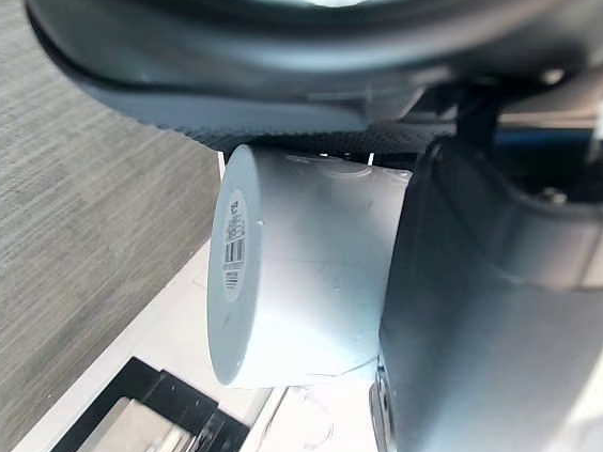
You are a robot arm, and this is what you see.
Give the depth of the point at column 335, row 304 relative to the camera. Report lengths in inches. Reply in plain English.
3.1 inches or so.
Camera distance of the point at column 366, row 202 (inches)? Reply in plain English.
It's about 3.4 inches away.
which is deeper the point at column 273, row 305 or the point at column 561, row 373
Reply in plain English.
The point at column 273, row 305 sits farther back.
